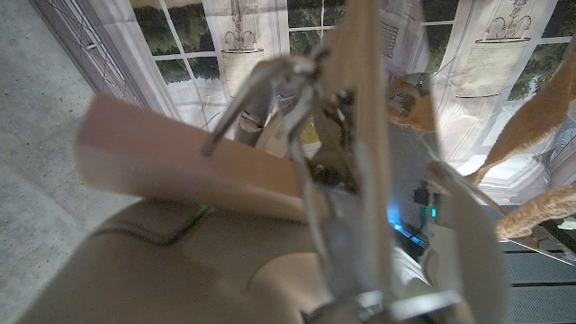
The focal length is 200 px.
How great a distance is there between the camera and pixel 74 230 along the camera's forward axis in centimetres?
60.3

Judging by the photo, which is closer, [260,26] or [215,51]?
[260,26]

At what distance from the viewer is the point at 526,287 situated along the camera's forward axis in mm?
1059

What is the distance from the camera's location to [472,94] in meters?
0.479

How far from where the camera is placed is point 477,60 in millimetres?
442

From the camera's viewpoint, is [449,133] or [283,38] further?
[449,133]

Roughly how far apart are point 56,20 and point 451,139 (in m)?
1.000

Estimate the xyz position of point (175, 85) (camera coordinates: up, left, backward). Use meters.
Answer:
(0.219, 0.327, -0.566)

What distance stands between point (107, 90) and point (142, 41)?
18.0 cm

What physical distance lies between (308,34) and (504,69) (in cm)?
45.1

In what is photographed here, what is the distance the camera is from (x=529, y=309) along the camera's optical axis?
3.375ft

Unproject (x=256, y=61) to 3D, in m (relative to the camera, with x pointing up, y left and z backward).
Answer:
(0.244, 0.086, -0.493)

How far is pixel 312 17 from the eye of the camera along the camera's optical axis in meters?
0.437

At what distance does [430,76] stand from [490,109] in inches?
7.56

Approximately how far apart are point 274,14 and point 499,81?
1.756ft

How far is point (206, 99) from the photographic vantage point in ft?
1.919

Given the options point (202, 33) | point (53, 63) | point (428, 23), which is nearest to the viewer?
point (428, 23)

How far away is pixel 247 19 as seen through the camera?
446 millimetres

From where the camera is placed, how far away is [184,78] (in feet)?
1.823

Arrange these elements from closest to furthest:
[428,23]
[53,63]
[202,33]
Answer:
[428,23], [202,33], [53,63]

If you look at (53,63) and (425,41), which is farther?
(53,63)

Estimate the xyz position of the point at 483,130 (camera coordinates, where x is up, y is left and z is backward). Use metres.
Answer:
(0.094, -0.512, -0.533)

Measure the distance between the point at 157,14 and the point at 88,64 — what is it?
23.2 centimetres
